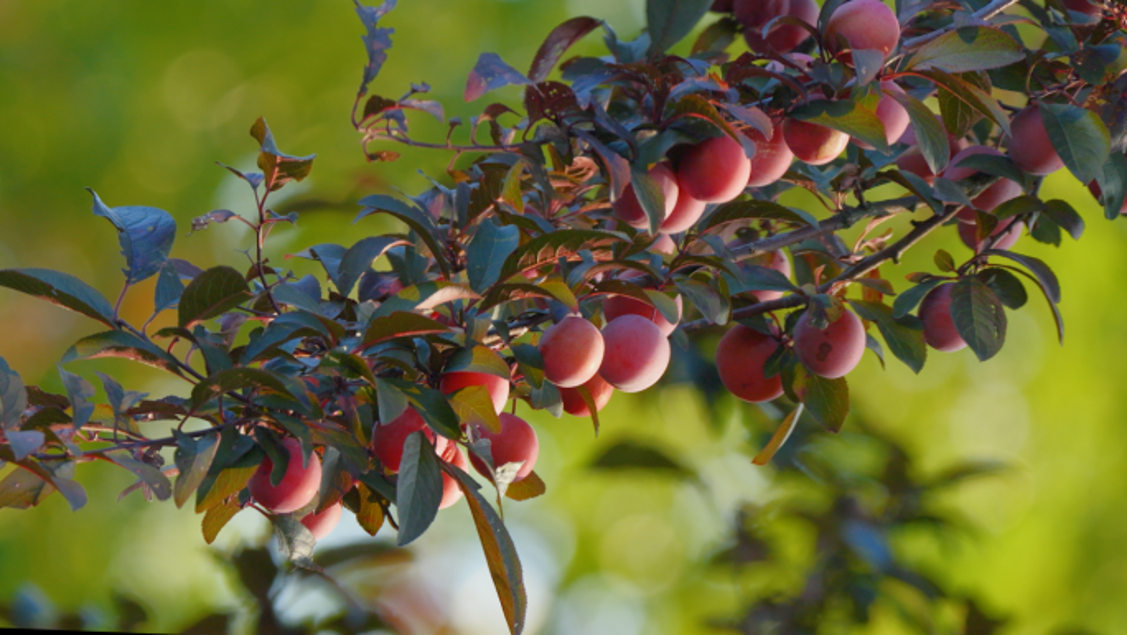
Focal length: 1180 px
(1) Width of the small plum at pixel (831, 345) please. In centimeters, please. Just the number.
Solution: 3.0
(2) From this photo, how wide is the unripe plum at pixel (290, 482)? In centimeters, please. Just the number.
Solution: 2.8
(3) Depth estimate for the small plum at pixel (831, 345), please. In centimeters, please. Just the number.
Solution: 50.2
